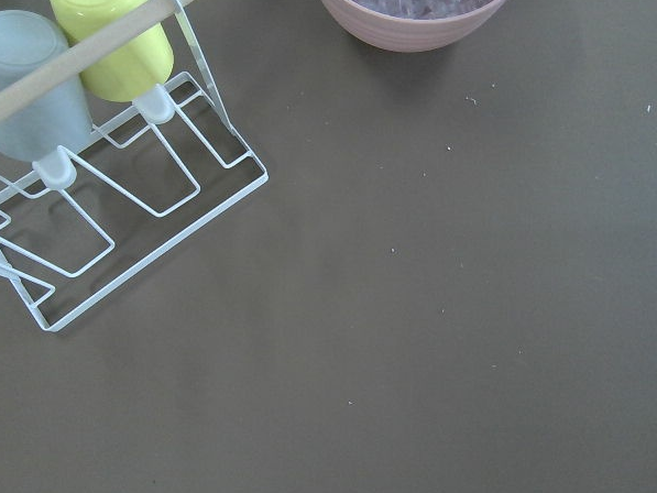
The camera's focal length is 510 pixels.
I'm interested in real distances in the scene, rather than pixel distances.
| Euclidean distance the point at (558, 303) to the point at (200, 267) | 30.6 centimetres. |
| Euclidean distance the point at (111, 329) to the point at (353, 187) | 24.0 centimetres. |
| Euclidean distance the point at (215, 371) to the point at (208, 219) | 13.0 centimetres. |
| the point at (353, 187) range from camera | 45.9 centimetres. |
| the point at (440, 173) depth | 46.4 centimetres. |
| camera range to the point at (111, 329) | 42.6 centimetres. |
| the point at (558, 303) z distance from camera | 43.6 centimetres. |
